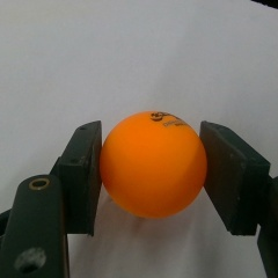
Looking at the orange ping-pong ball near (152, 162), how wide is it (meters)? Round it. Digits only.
0.04

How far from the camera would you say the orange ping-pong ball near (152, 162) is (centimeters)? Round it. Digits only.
8

